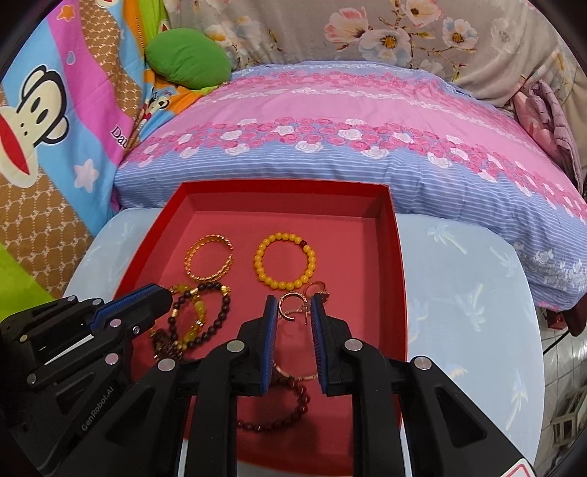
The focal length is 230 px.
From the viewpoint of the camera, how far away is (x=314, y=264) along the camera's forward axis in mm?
214

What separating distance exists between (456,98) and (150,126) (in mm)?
980

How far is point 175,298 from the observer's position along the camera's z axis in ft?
0.682

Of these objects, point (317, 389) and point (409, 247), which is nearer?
point (317, 389)

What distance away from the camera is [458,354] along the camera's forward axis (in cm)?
14.4

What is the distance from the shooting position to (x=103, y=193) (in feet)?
1.024

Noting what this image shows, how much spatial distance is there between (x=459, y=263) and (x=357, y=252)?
0.119m

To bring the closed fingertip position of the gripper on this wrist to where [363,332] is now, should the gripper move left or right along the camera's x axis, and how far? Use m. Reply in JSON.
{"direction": "right", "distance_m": 0.056}

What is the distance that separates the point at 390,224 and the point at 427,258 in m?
0.063

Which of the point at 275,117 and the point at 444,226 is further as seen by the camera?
the point at 275,117

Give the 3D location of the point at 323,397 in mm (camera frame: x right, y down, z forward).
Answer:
(22, 114, 144)

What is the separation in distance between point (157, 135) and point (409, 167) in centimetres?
52.0

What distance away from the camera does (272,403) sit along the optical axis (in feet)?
0.473

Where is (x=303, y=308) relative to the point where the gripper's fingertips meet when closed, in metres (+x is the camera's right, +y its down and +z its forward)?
(0.007, 0.017, 0.062)

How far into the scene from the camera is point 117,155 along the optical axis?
1.110ft

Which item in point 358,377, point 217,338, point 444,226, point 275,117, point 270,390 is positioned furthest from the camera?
point 275,117

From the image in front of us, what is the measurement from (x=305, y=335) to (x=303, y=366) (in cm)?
2.6

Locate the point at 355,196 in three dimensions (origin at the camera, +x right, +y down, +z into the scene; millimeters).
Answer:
(63, -52, 228)

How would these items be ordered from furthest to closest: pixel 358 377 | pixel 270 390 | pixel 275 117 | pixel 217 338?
1. pixel 275 117
2. pixel 217 338
3. pixel 270 390
4. pixel 358 377

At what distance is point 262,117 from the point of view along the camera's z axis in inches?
14.98

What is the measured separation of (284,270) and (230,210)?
0.113 metres

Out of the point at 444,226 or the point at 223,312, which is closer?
the point at 223,312

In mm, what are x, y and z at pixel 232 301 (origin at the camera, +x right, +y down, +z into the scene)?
(-58, 51, 203)

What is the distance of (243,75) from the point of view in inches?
27.57

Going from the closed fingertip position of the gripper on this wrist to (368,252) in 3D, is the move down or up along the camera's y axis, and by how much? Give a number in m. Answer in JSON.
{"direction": "up", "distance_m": 0.030}

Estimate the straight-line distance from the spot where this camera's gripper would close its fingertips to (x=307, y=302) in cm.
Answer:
6.8

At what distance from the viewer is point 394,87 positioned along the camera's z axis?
52.2cm
